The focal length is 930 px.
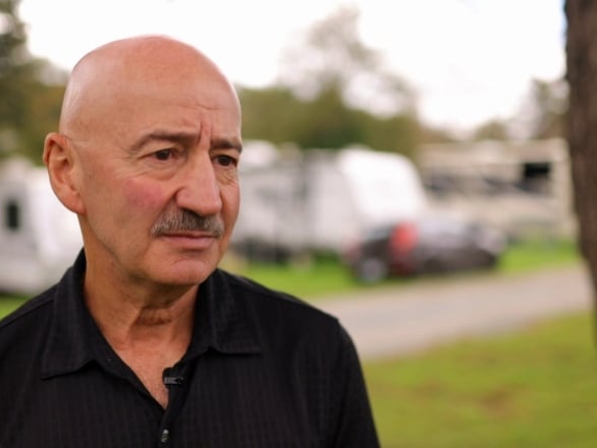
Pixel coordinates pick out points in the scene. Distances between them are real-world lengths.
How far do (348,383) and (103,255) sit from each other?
50 centimetres

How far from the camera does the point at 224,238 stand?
1593 mm

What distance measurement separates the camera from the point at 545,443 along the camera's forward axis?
6.81 m

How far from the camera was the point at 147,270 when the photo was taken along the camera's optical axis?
157 centimetres

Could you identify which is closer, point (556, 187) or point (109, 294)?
point (109, 294)

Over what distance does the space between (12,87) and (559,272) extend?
12.6 m

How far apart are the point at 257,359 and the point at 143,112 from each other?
480 millimetres

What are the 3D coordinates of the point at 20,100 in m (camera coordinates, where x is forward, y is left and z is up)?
(17.69, 5.25, 2.34)

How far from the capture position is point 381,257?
18.9 m

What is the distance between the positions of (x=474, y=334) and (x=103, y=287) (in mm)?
10923

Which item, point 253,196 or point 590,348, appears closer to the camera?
point 590,348

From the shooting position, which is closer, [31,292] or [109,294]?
[109,294]

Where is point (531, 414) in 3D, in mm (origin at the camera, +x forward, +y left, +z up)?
(7718, -1921, -1576)

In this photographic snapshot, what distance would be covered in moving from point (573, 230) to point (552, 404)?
24446mm

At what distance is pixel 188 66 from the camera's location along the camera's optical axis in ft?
5.08

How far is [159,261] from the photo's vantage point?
61.0 inches

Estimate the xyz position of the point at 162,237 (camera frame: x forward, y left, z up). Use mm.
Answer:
(1530, 222, -22)

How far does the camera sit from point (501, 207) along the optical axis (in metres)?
32.0

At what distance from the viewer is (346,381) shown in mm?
1720

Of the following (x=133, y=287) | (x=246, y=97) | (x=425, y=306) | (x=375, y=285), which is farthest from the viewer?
(x=246, y=97)

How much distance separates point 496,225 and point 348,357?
101 feet

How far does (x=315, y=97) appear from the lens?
2953 centimetres

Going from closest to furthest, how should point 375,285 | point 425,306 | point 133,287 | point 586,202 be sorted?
point 133,287 → point 586,202 → point 425,306 → point 375,285
